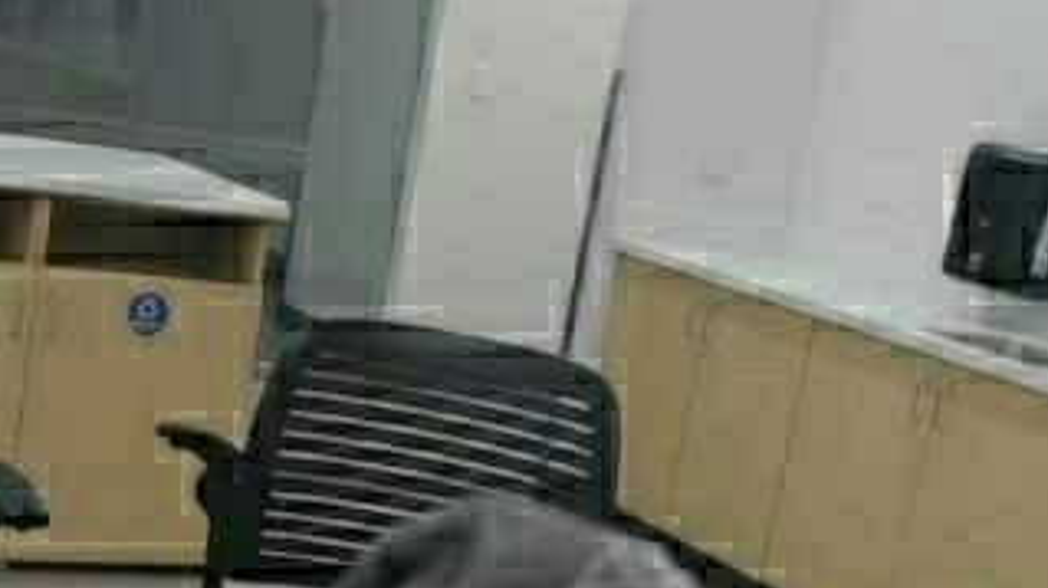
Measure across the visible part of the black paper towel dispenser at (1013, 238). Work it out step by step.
Actual size ≈ 27.4 cm
Endpoints: (1002, 287), (1035, 153)
Apparent size = √((1035 - 1002)² + (287 - 153)²) = 138 px
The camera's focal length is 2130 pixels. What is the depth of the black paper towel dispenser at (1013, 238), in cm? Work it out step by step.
Distance = focal length · actual size / apparent size = 2130 · 27.4 / 138 = 422.9 cm
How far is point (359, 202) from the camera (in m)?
6.181
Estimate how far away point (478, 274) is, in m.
5.658
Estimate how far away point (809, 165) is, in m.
5.009
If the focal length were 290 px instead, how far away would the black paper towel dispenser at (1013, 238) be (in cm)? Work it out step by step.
Distance = focal length · actual size / apparent size = 290 · 27.4 / 138 = 57.6 cm
